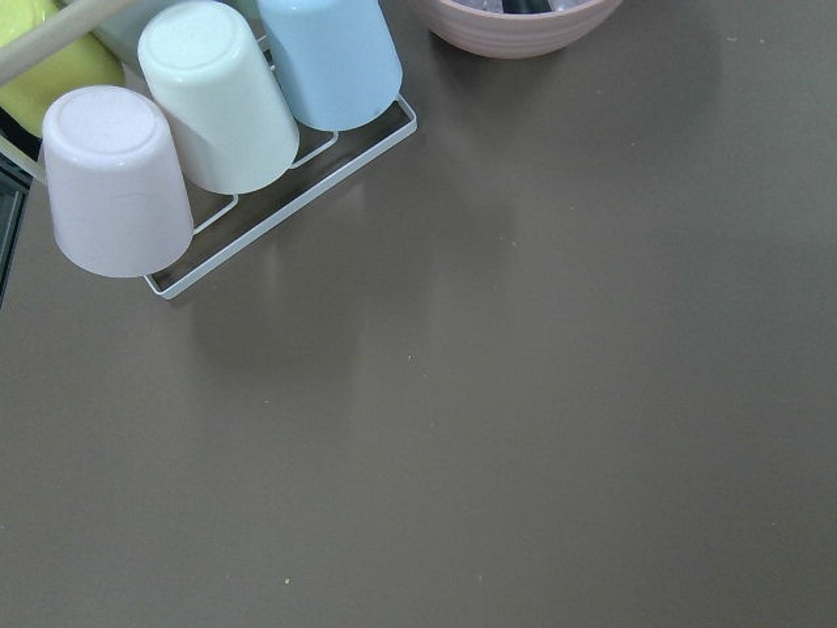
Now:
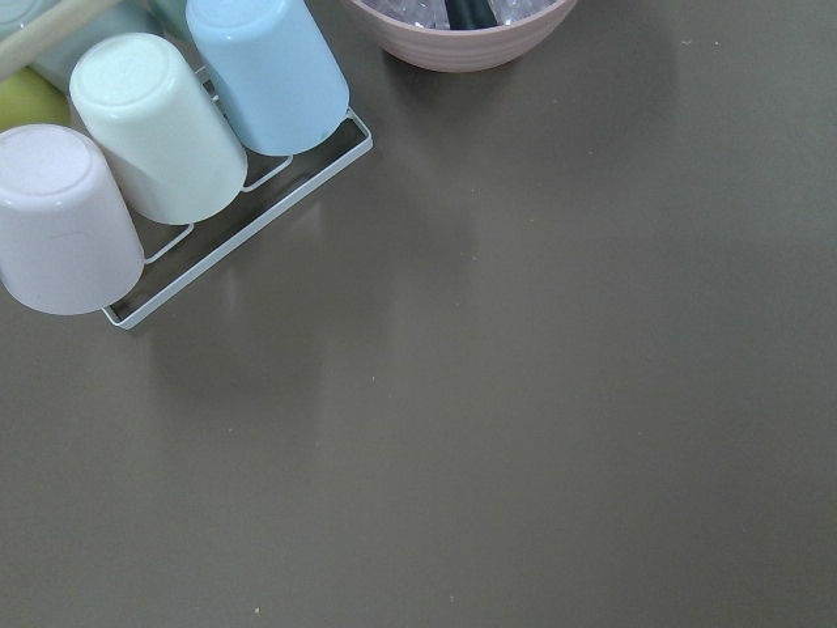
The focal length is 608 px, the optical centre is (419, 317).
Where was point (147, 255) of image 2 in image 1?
[195, 224]
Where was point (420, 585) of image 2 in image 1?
[449, 562]
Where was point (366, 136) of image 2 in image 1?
[411, 119]
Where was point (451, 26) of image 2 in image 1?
[504, 9]
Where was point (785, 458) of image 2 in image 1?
[817, 453]
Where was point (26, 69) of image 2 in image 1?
[89, 34]
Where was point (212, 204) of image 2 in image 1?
[263, 177]
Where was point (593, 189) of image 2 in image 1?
[634, 179]
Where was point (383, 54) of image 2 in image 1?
[430, 35]
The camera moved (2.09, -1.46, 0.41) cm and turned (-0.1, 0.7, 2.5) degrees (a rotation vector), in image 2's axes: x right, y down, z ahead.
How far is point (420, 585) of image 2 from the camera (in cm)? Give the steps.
In image 1: (449, 562)
Lens distortion: small
With the camera's turn undone = (449, 562) rotated by (0.1, -0.7, -2.5) degrees = (452, 559)
Shift in x = 452 - 420 = 32 px
Pixels from centre = 452 - 419 = 33 px
Depth = (focal length · move right - pixels from centre · move ahead) / shift = (608 · 2.09 - 33 · 0.41) / 32 = (1270.72 - 13.53) / 32 = 1257.19 / 32 = 39.3 cm
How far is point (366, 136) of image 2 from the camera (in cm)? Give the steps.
In image 1: (411, 119)
Lens distortion: small
With the camera's turn undone = (411, 119) rotated by (0.1, -0.7, -2.5) degrees = (395, 118)
Shift in x = 395 - 366 = 29 px
Pixels from centre = 395 - 419 = -24 px
Depth = (focal length · move right - pixels from centre · move ahead) / shift = (608 · 2.09 - (-24) · 0.41) / 29 = (1270.72 - (-9.84)) / 29 = 1280.56 / 29 = 44.2 cm
